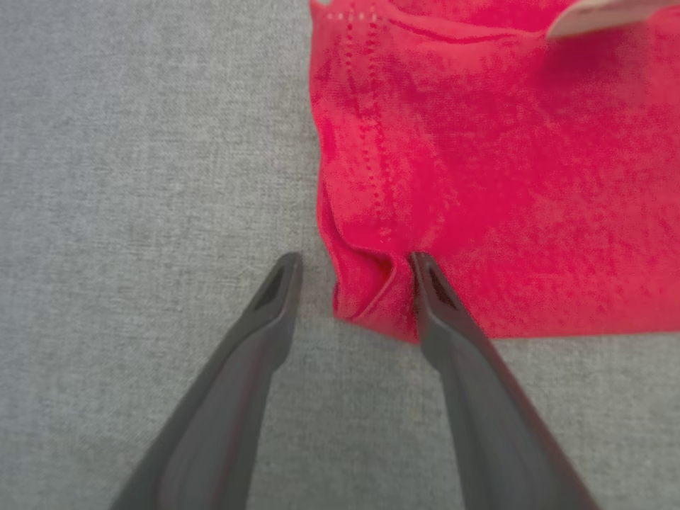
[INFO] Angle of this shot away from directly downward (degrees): 10
